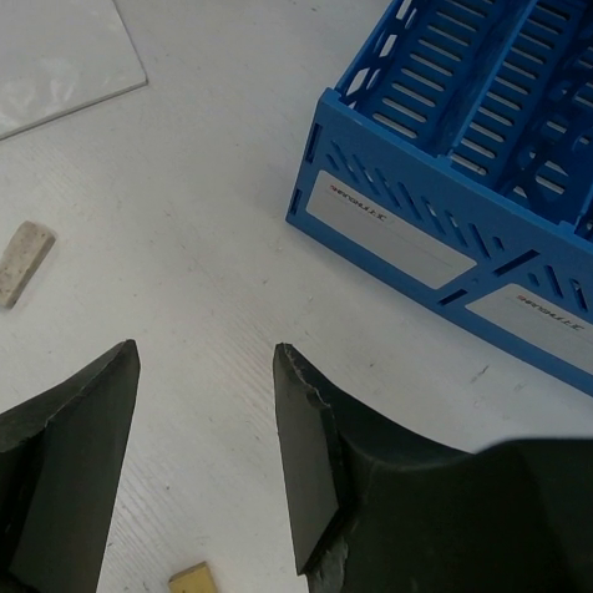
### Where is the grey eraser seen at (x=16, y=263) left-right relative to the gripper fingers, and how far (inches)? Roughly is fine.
left by 5

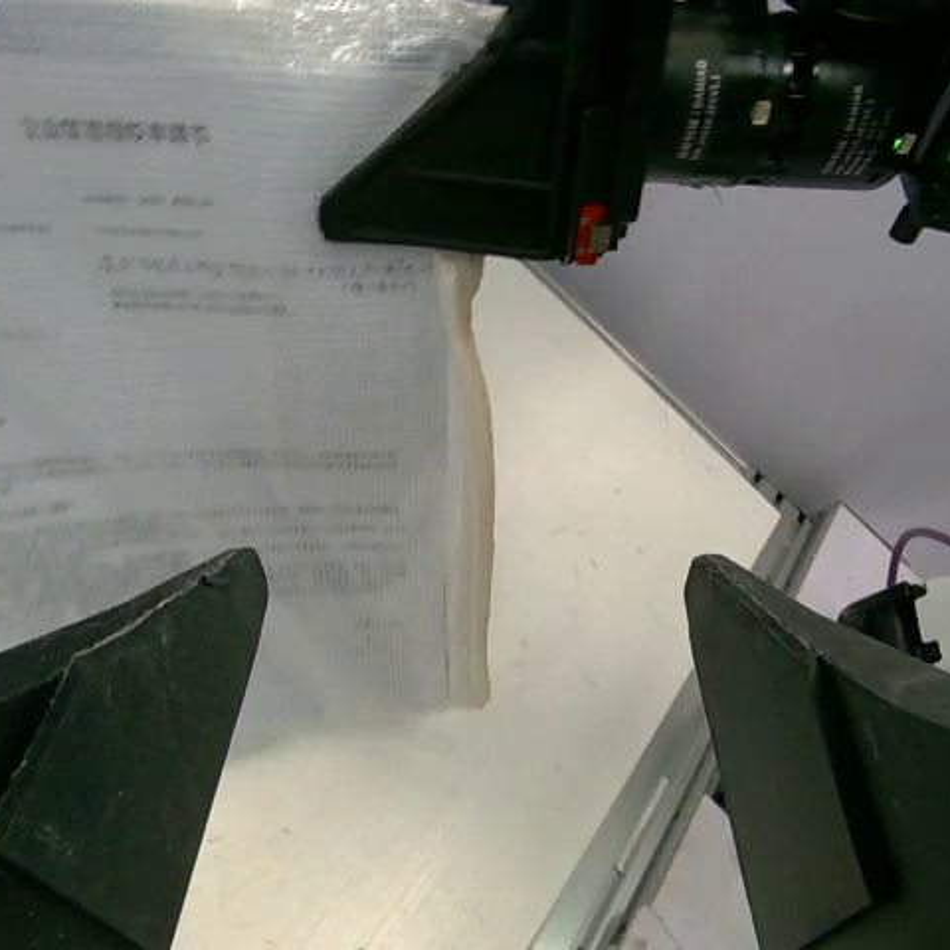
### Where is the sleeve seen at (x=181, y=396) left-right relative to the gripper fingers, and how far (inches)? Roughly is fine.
left by 4

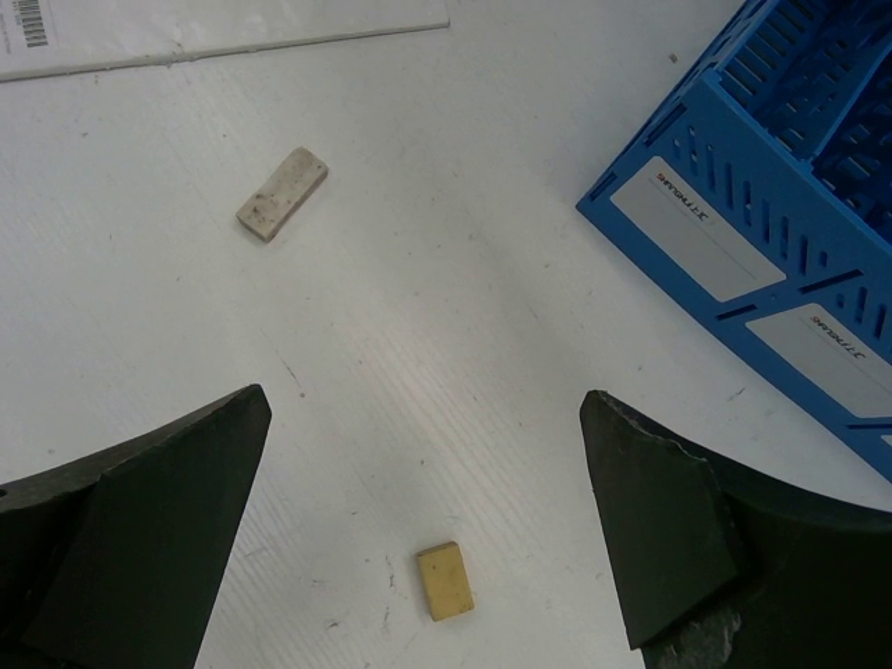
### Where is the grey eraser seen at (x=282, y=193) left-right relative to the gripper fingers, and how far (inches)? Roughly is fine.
left by 3

